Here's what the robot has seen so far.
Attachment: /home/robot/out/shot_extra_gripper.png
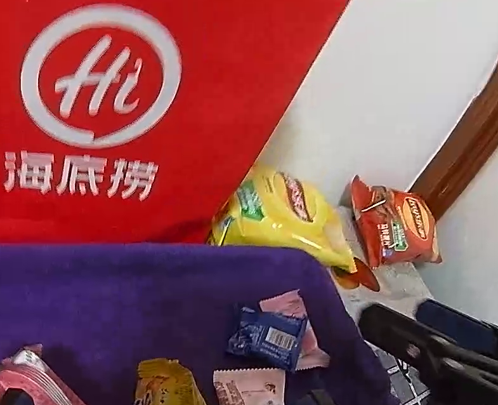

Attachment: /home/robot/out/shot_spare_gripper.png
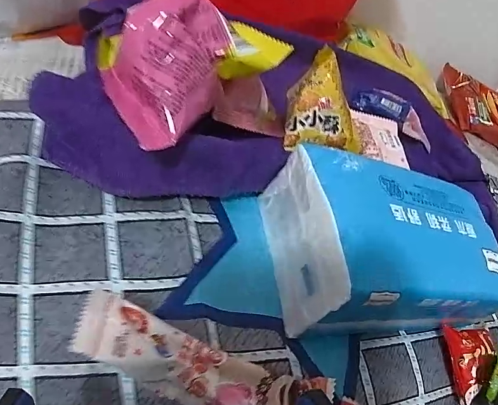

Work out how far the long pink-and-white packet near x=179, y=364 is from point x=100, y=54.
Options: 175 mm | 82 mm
175 mm
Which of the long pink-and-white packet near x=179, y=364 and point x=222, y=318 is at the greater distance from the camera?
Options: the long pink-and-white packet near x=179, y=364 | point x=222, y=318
point x=222, y=318
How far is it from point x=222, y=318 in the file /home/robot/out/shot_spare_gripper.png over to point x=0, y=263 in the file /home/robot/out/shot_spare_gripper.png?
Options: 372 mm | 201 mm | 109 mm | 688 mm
109 mm
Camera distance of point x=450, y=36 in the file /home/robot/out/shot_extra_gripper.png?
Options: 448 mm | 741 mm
448 mm
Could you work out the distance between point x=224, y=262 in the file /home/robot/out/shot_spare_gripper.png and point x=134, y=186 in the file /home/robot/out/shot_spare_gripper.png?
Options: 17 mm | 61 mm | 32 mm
61 mm
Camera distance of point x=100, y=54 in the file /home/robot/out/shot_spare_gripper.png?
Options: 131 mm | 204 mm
204 mm
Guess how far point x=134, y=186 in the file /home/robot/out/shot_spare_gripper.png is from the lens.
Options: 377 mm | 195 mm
195 mm
